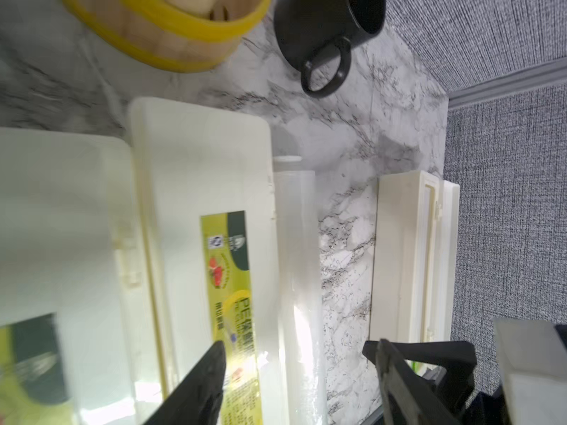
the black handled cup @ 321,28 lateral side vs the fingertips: right
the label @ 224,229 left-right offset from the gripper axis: left 1.8 inches
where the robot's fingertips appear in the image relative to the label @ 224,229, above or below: below
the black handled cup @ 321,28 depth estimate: 9.1 inches
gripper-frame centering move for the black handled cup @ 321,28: right 0.9 inches and up 5.4 inches
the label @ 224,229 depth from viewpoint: 5.8 inches
